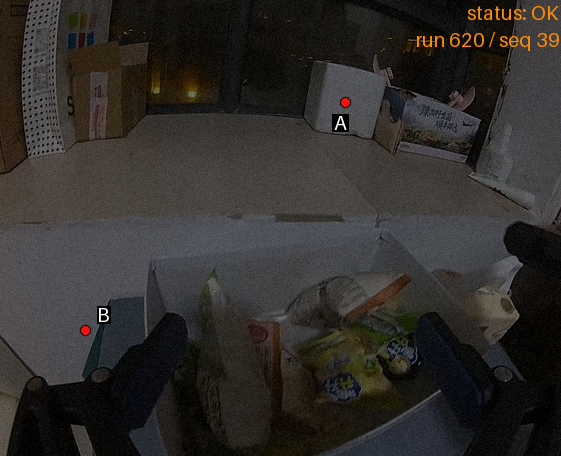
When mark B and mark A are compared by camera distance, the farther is mark A.
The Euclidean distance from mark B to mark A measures 0.730 metres.
